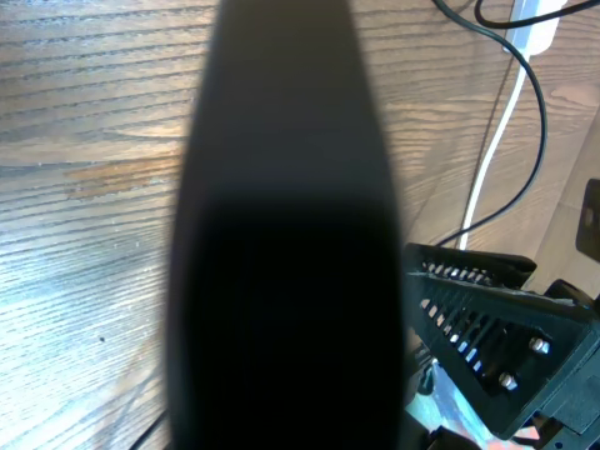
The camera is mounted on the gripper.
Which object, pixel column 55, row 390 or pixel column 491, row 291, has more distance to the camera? Farther: pixel column 55, row 390
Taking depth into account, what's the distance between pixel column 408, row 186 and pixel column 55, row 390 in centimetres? Around 33.9 cm.
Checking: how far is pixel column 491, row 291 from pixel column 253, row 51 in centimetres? I'd say 17.4 cm.
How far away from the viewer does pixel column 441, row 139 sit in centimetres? Somewhere near 41.8 cm.
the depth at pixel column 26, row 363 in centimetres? Somewhere near 20.9 cm.
